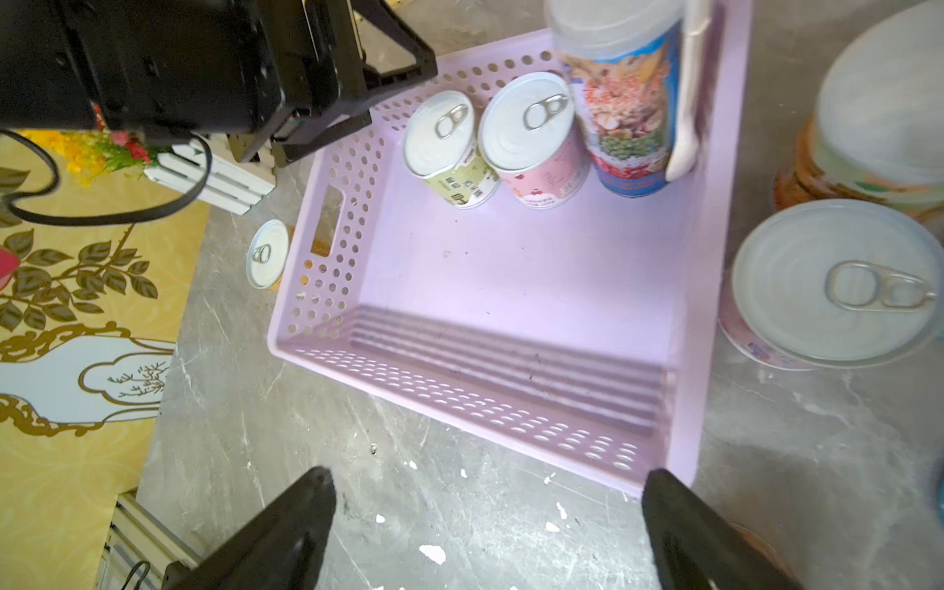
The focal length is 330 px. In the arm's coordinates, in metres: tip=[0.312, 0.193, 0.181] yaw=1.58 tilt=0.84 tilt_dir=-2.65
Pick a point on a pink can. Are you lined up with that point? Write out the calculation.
Pink can: pixel (529, 133)
Going straight down, the gripper lands at: (577, 435)
Error right in the image ≈ -0.018 m
Error up in the image ≈ 0.197 m
Image right, in the arm's axes = (cos(yaw), sin(yaw)) = (cos(1.58), sin(1.58)) = (-0.009, 1.000)
Image up, in the arm's axes = (-sin(yaw), cos(yaw)) = (-1.000, -0.009)
Move = error right · image right + error up · image up = -0.018 · (-0.009, 1.000) + 0.197 · (-1.000, -0.009) = (-0.197, -0.020) m
Target = tip + move = (0.312, 0.193) + (-0.197, -0.020) = (0.115, 0.173) m
Distance to move = √((-0.197)² + (-0.020)²) = 0.198 m
Lined up (within 0.02 m)? 0.198 ≥ 0.02, so no
